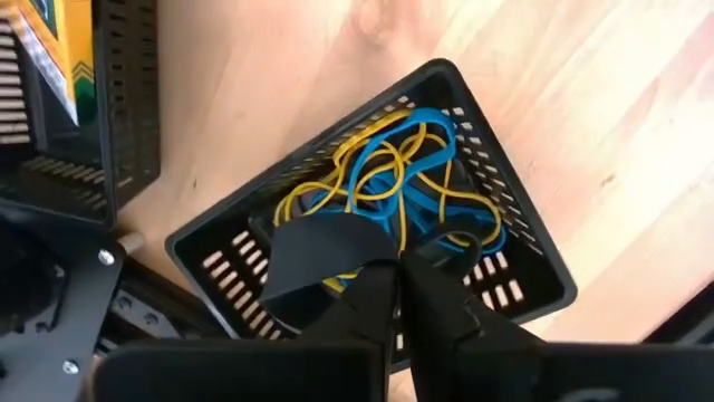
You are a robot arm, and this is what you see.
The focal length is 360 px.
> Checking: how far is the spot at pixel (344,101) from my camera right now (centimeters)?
19.2
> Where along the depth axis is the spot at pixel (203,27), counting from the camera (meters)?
0.192
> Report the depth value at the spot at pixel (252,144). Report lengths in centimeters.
20.9
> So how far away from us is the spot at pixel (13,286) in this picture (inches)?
8.0
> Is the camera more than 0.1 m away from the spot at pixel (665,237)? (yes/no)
yes
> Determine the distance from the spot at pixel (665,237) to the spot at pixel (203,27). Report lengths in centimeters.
26.8
